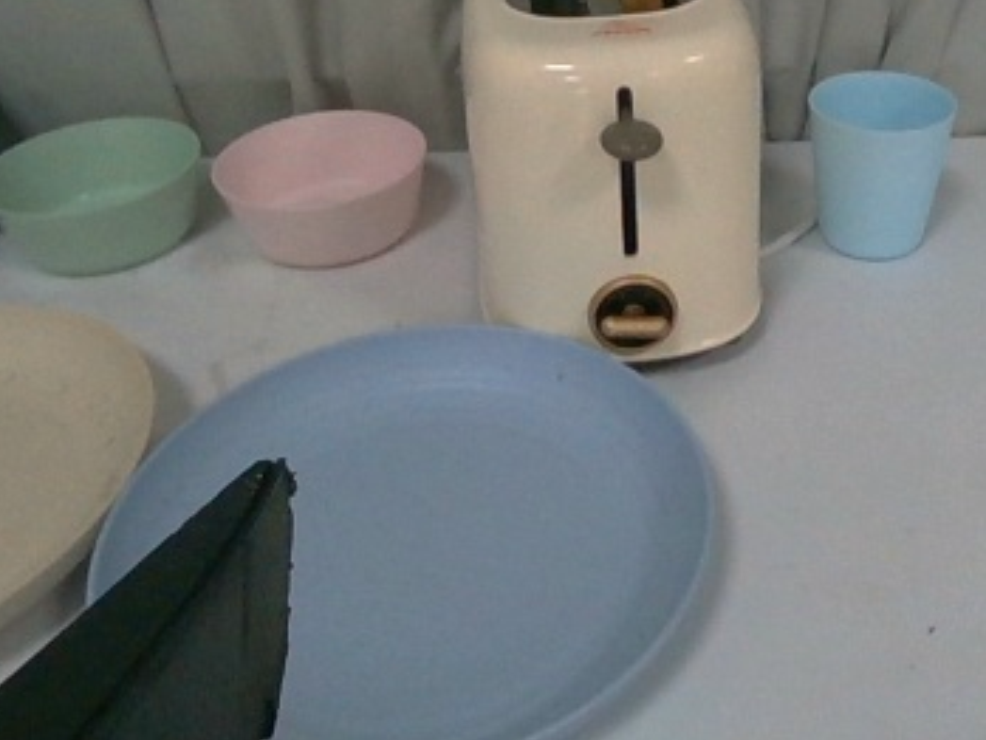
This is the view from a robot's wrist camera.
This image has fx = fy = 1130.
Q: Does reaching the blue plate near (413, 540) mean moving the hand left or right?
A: left
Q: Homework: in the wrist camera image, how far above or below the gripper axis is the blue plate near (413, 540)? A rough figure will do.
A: down 26 cm
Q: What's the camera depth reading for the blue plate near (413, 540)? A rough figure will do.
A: 44 cm
